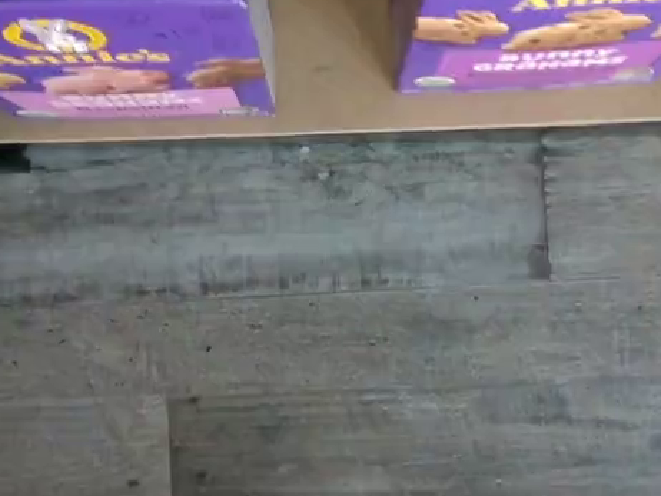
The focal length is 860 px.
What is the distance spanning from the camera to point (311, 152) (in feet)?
1.780

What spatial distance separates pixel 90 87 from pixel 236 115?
0.335 feet

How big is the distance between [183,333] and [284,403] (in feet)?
0.249

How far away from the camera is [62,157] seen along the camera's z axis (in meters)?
0.544

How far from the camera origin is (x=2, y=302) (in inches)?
21.13

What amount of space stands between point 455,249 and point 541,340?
77mm

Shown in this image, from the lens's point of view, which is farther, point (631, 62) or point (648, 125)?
point (648, 125)

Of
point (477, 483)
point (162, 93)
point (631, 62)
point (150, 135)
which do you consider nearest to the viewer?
point (162, 93)

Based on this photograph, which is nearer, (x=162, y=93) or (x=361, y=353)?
(x=162, y=93)

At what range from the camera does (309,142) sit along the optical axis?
543 millimetres

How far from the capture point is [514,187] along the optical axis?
0.539 meters

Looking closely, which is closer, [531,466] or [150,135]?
[150,135]

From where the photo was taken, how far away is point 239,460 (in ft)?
1.730

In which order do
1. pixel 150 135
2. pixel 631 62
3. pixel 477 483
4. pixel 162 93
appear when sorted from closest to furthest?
pixel 162 93 → pixel 631 62 → pixel 150 135 → pixel 477 483

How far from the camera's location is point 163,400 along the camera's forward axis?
531 millimetres

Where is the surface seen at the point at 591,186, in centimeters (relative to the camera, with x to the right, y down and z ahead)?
(16.2, -3.8, 53.9)

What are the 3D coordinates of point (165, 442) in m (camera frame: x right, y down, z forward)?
(-0.102, 0.120, 0.529)

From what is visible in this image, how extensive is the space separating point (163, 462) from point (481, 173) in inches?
10.47

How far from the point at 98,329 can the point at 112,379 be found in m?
0.032

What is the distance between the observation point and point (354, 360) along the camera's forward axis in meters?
0.531

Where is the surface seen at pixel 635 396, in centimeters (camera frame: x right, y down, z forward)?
(18.7, 9.1, 52.8)

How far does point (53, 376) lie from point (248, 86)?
24.6 cm

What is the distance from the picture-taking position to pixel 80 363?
53.3 centimetres
